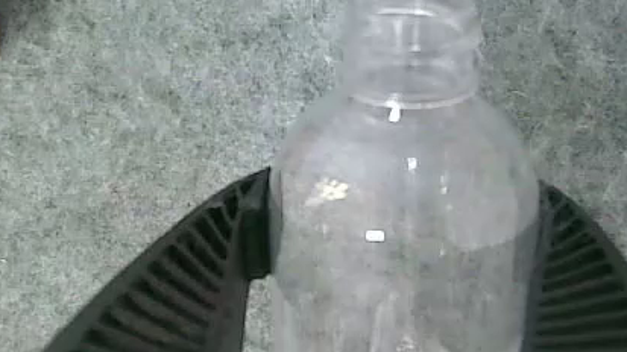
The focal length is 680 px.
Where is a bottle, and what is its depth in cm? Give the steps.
Location: (403, 182)
Opposite edges: (270, 216), (536, 216)
Apparent size = 536 - 270 = 266 px
Actual size ≈ 4.8 cm
Depth = focal length × actual size / apparent size = 680 × 4.8 / 266 = 12.3 cm
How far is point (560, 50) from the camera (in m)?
0.205
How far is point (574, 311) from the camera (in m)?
0.098
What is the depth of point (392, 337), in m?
0.121
